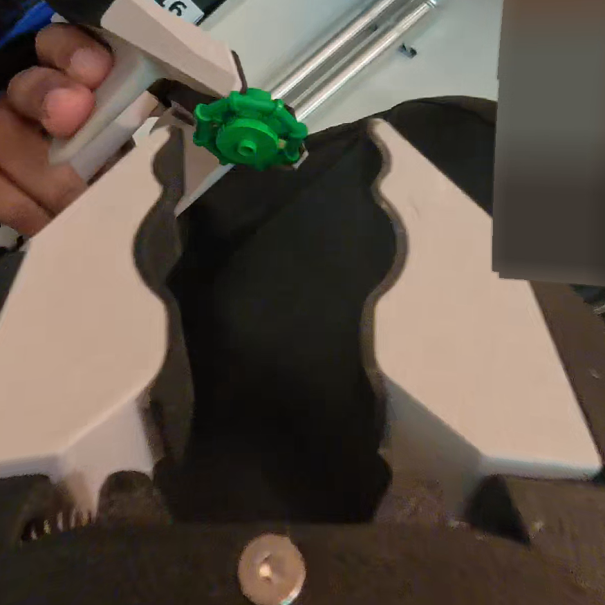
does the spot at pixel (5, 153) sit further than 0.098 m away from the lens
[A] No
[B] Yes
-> B
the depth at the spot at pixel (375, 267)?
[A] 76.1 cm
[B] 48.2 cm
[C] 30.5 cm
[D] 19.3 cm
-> C
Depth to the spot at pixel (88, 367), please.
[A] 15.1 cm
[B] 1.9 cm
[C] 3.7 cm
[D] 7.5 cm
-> D
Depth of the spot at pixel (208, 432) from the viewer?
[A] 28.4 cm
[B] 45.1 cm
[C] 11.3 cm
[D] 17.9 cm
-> A
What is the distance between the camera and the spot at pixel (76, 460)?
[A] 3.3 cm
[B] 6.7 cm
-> B
